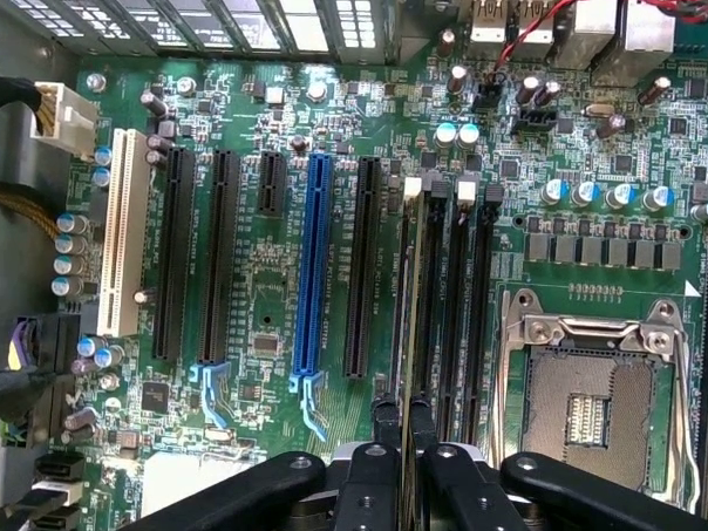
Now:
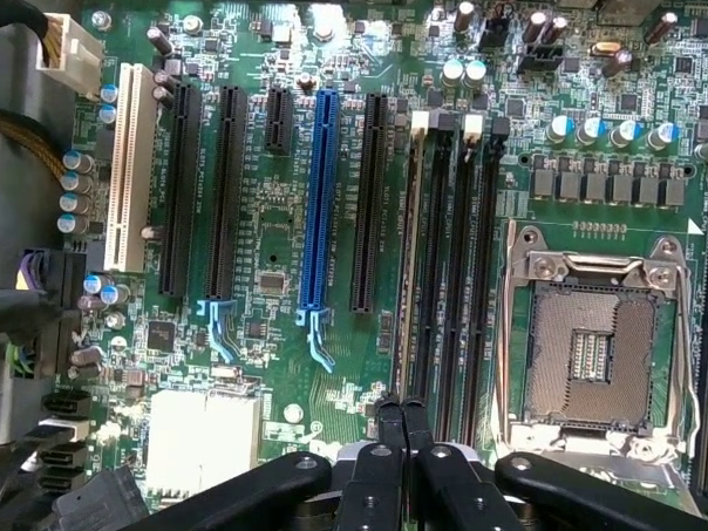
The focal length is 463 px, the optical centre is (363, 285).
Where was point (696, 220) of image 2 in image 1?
[693, 282]
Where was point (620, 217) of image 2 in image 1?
[616, 279]
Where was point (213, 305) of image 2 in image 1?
[206, 371]
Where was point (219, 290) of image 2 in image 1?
[213, 353]
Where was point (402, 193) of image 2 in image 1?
[396, 255]
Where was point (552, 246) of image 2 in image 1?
[548, 309]
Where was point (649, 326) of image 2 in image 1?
[647, 390]
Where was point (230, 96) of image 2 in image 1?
[222, 161]
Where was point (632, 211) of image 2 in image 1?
[628, 273]
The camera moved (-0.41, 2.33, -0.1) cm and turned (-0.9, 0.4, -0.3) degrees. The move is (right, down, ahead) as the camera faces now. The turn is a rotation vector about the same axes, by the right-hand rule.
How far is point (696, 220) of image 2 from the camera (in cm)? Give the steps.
Same point in image 1: (693, 282)
Lens distortion: small
Without the rotation = (693, 282) rotated by (0.9, -0.4, 0.3) degrees = (688, 276)
Disparity in y = 276 − 220 = 56 px
Pixels from centre = 276 − 285 = -9 px
Depth = (focal length × move down − pixels from centre × move ahead) ÷ disparity = (463 × 2.33 − (-9) × (-0.1)) ÷ 56 = (1078.79 − 0.9) ÷ 56 = 1077.89 ÷ 56 = 19.2 cm
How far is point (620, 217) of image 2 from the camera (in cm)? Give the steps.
Same point in image 1: (616, 279)
Lens distortion: small
Without the rotation = (616, 279) rotated by (0.9, -0.4, 0.3) degrees = (612, 273)
Disparity in y = 273 − 217 = 56 px
Pixels from centre = 273 − 285 = -12 px
Depth = (focal length × move down − pixels from centre × move ahead) ÷ disparity = (463 × 2.33 − (-12) × (-0.1)) ÷ 56 = (1078.79 − 1.2) ÷ 56 = 1077.59 ÷ 56 = 19.2 cm
